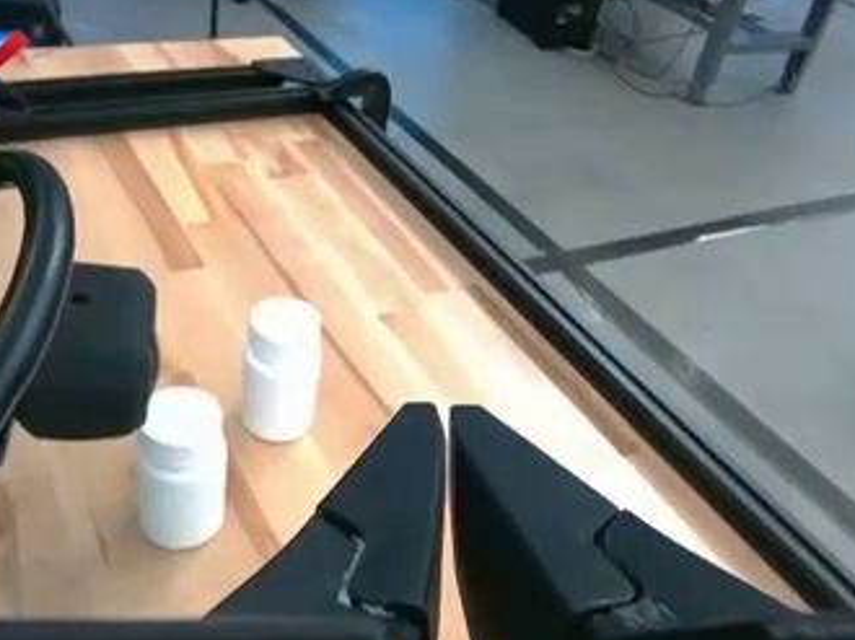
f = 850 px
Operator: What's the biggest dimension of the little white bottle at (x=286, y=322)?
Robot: 7.9 cm
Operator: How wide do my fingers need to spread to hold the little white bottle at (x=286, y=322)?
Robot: 3.9 cm
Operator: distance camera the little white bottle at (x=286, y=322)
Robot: 42.7 cm
